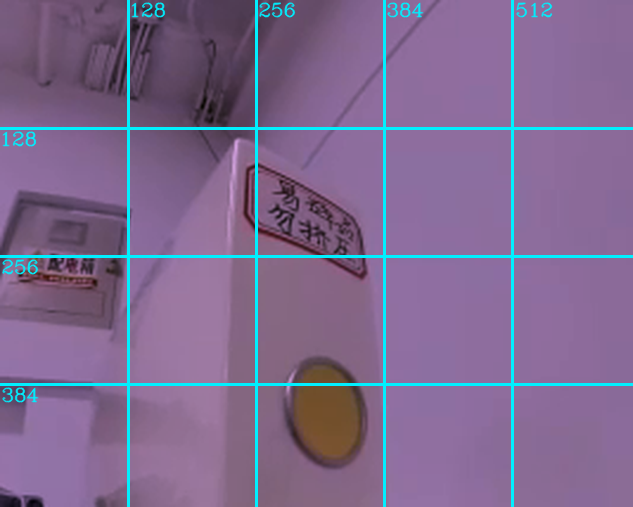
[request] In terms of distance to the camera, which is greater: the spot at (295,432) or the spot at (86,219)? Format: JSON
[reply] {"value": "spot at (86,219)"}
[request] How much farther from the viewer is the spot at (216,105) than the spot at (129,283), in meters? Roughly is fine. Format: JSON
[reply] {"value_m": 0.67}
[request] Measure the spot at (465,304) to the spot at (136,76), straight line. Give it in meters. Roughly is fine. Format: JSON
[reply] {"value_m": 1.76}
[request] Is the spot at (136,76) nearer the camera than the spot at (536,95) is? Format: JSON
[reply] {"value": false}
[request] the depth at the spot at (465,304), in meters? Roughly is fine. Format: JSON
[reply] {"value_m": 0.58}
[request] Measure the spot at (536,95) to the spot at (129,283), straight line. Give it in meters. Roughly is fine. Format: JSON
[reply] {"value_m": 1.18}
